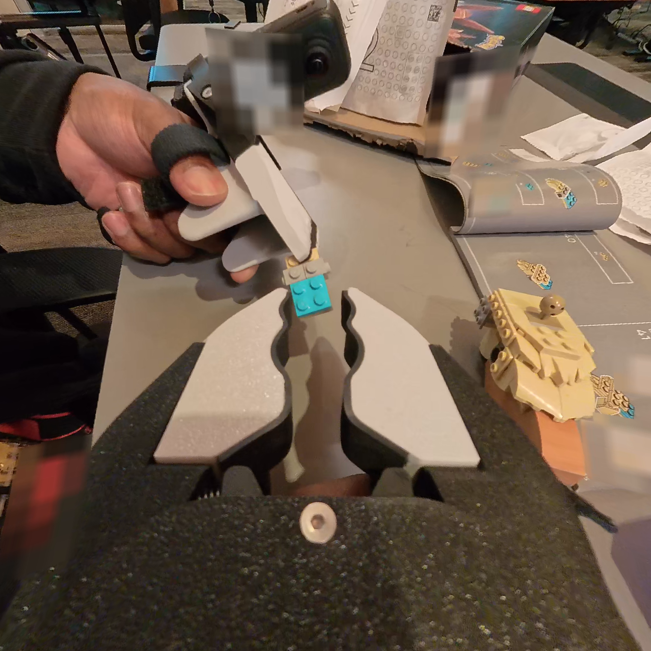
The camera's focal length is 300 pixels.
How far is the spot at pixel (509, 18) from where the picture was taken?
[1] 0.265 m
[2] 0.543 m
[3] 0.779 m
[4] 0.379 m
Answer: [4]
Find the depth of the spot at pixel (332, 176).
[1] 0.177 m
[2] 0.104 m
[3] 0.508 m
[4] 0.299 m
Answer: [4]
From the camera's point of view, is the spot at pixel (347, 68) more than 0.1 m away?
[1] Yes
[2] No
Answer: [1]
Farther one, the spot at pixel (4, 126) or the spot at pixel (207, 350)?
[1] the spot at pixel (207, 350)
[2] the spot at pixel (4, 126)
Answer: [2]
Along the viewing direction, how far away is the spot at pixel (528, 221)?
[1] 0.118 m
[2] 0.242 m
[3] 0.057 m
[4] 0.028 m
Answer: [2]
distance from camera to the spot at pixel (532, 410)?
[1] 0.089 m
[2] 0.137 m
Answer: [2]
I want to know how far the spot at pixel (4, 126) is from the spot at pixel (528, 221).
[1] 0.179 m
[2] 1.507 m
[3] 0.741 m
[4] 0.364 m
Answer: [4]
